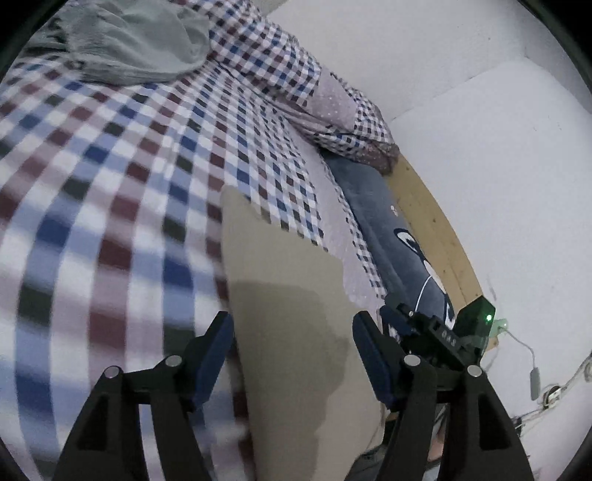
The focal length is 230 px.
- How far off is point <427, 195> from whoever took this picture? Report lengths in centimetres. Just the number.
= 102.6
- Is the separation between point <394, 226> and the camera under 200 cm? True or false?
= true
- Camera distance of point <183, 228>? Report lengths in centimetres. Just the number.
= 19.0
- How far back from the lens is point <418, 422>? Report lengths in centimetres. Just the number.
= 4.4
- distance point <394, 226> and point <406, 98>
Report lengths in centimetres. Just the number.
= 105.8
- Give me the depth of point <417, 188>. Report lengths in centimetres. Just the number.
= 106.6
